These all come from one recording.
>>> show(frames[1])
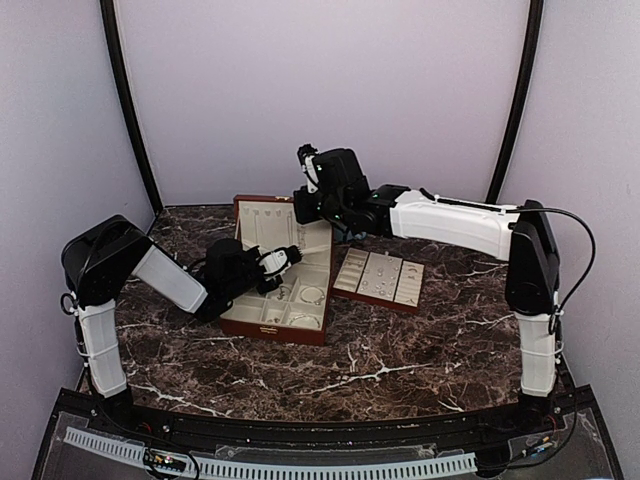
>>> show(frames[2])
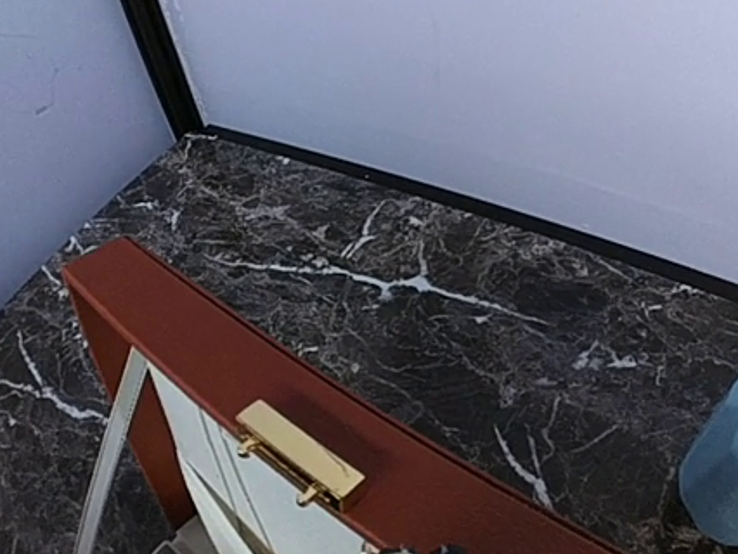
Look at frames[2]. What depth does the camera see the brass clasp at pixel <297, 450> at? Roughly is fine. about 126 mm
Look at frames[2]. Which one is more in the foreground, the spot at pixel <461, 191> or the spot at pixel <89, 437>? the spot at pixel <89, 437>
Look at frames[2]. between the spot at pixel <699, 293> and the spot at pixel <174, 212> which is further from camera the spot at pixel <174, 212>
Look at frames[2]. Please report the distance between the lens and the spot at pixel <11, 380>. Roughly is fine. about 449 mm
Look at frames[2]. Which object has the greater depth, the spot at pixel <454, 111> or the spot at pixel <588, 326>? the spot at pixel <454, 111>
